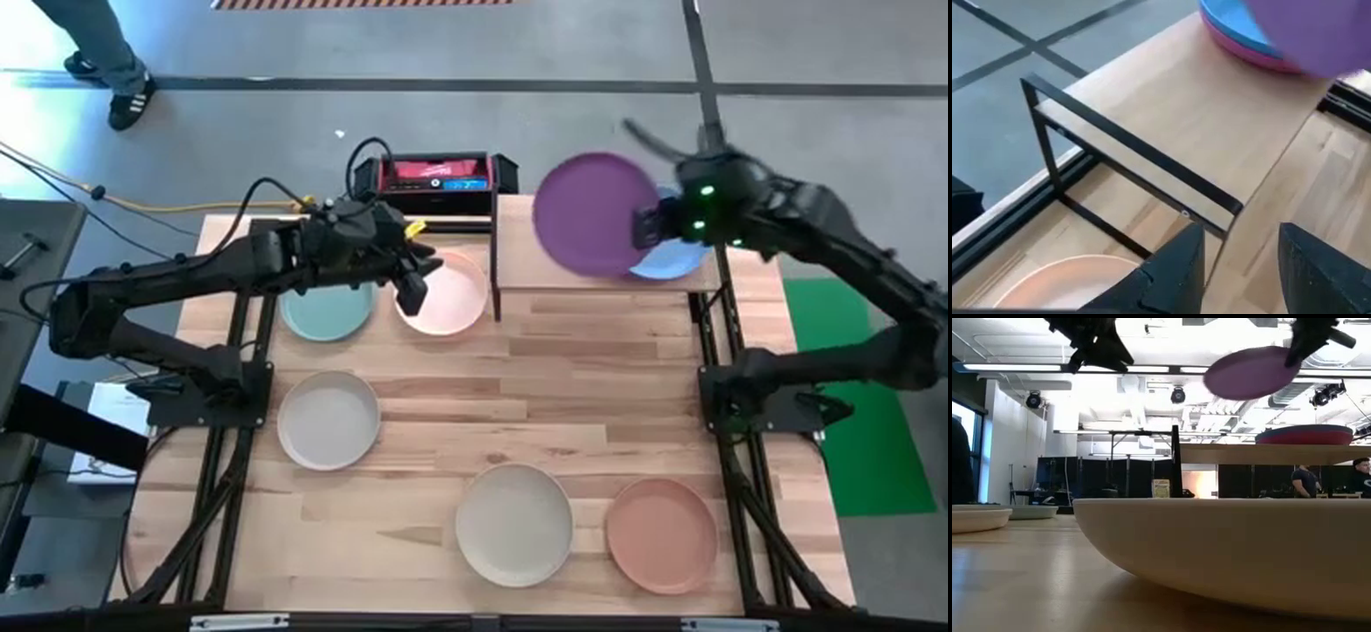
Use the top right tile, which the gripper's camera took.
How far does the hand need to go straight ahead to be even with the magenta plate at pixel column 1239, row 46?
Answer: 312 mm
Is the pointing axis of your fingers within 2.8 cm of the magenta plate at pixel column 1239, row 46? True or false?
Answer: false
